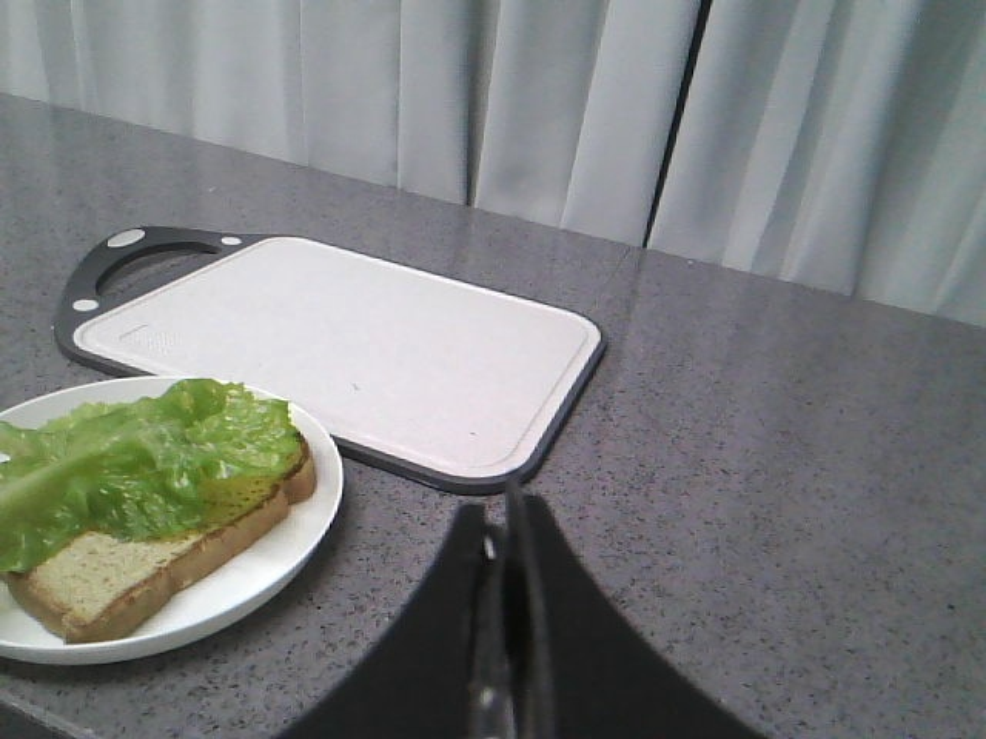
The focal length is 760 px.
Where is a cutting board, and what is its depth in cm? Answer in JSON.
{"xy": [442, 381], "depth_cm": 49.3}
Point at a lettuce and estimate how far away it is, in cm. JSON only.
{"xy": [148, 468], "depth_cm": 33.6}
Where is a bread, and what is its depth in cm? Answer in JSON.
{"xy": [94, 591], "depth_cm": 29.3}
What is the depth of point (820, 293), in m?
0.74
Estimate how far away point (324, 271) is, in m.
0.62
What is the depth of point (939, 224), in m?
0.69
